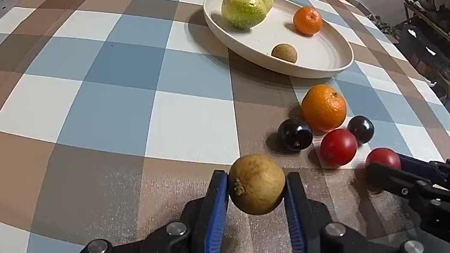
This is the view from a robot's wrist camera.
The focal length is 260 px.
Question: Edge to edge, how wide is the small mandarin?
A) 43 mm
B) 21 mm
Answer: A

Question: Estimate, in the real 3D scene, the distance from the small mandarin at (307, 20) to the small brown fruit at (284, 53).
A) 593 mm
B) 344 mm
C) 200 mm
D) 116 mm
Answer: D

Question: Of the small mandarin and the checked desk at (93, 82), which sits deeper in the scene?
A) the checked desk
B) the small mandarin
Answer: B

